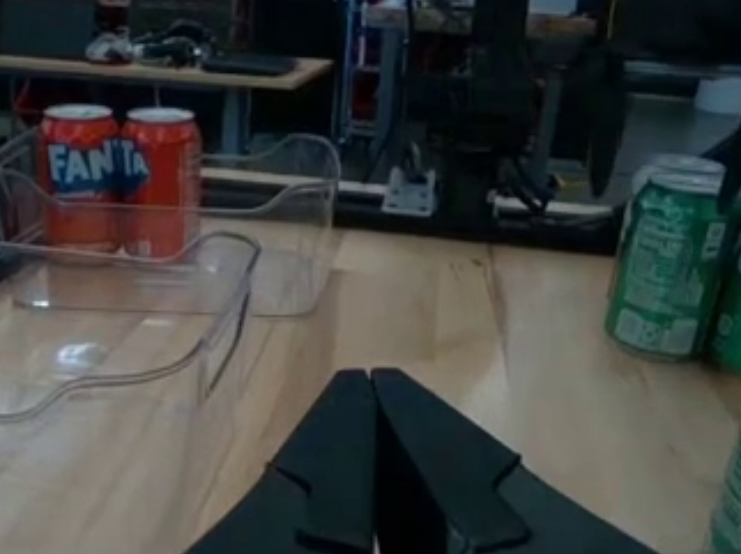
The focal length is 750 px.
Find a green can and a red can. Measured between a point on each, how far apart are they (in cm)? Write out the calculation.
Green can: at (668, 265), depth ≈ 50.6 cm
Red can: at (162, 134), depth ≈ 60.2 cm
Offset in the image plane ≈ 37.7 cm
Depth offset = 60.2 − 50.6 = 9.6 cm
Straight-line distance = √(offset in the image plane² + depth offset²) = √(37.7² + 9.6²) = 38.9 cm
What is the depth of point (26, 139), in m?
0.614
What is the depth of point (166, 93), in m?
3.057
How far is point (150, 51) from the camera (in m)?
2.786
